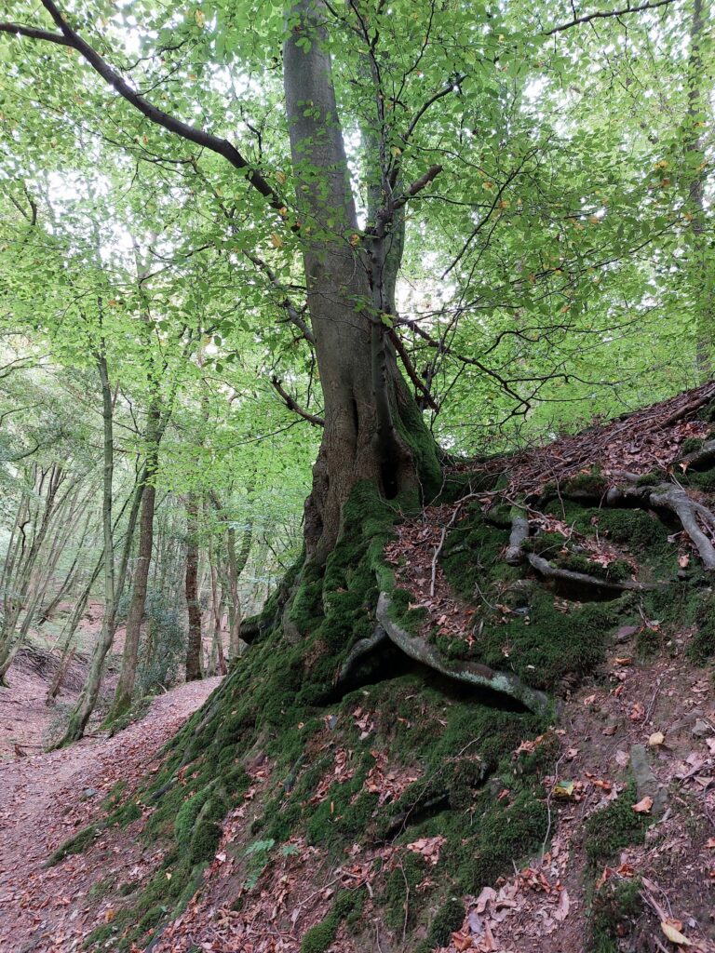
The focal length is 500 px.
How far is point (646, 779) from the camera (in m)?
2.31
